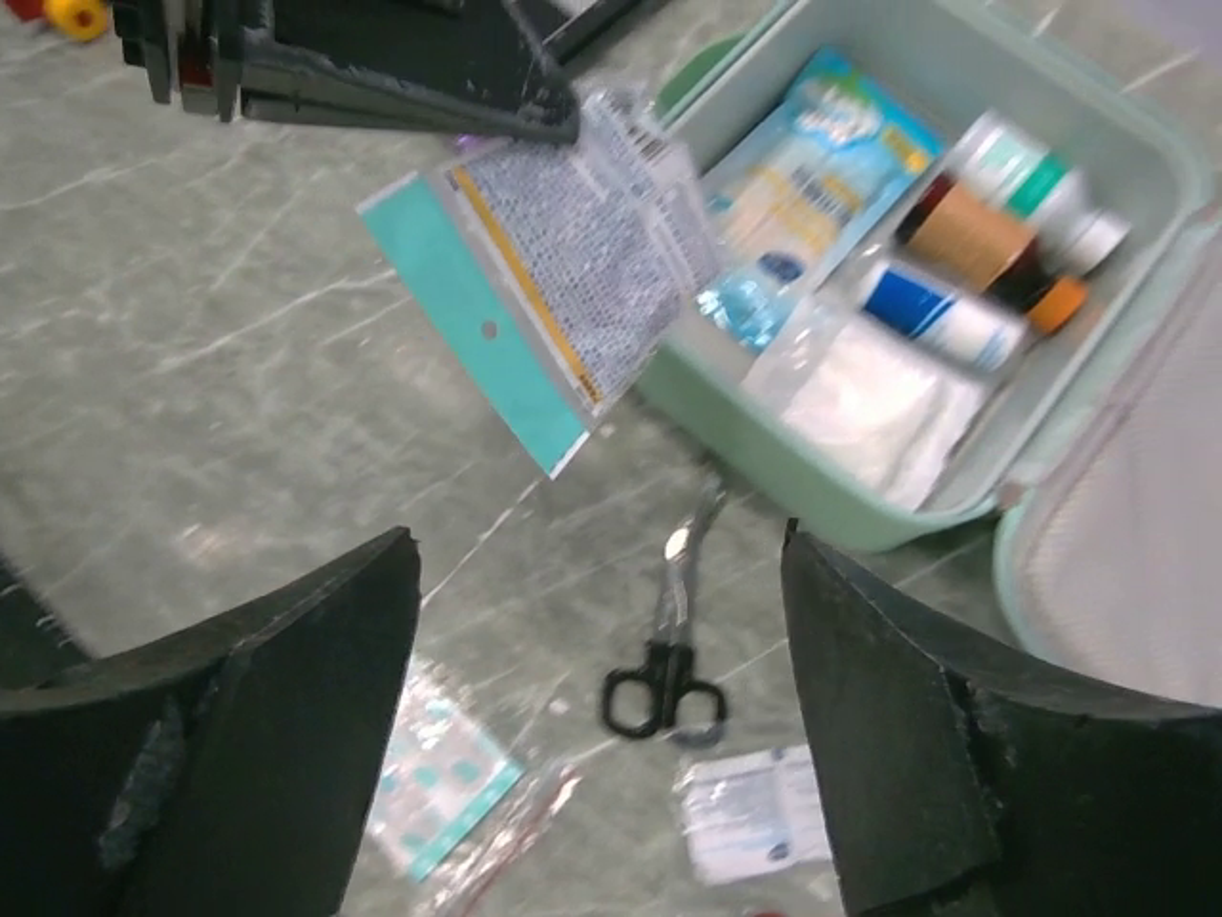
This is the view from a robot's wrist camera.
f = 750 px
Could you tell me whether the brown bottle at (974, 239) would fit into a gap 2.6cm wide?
No.

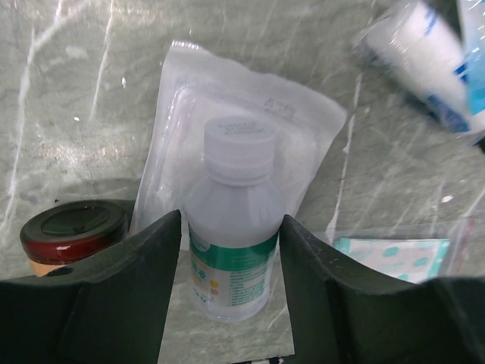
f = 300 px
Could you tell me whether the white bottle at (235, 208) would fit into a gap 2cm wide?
No.

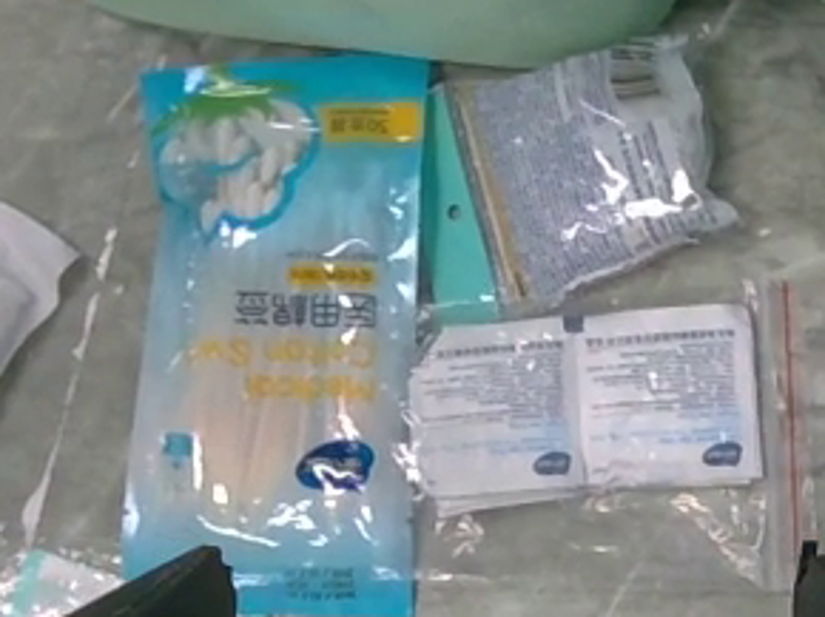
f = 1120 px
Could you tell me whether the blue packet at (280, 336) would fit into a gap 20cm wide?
Yes.

